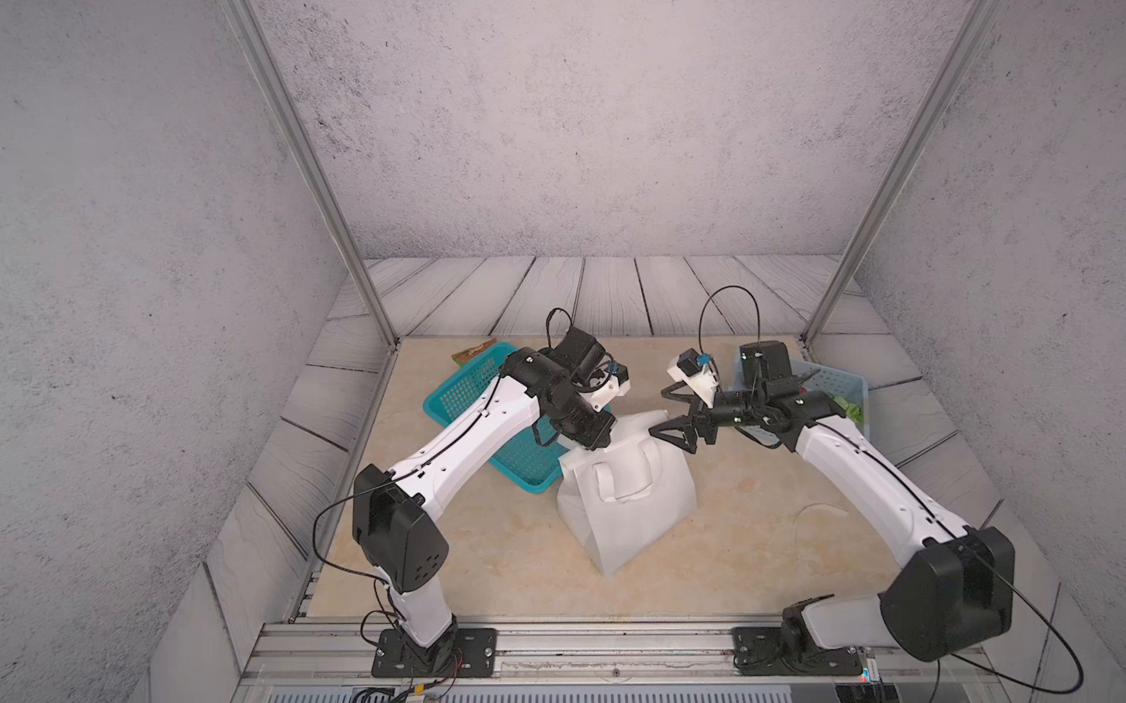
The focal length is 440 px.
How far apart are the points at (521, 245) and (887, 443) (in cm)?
92.6
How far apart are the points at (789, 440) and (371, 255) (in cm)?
99.0
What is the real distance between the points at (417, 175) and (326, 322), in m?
0.375
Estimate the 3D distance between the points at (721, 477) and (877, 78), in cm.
81.2
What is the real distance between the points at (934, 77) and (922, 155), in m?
0.133
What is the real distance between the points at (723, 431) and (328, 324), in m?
0.927
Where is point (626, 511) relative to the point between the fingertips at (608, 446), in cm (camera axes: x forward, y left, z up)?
-0.6, -3.1, -11.2
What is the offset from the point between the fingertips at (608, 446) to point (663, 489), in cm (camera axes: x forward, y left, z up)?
3.7, -10.3, -8.6
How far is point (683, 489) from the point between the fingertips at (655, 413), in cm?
16.7
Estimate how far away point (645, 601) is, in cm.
80.8
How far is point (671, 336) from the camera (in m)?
1.268
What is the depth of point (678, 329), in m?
1.269
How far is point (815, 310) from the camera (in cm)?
119.7
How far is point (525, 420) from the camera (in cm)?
53.8
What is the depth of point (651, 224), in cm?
101.4
